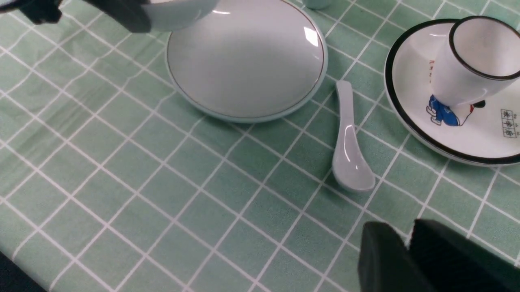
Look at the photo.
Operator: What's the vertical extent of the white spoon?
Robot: It's 21mm tall.
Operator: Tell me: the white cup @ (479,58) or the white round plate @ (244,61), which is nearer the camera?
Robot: The white cup sits closer.
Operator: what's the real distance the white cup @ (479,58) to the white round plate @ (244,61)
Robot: Best guess: 240mm.
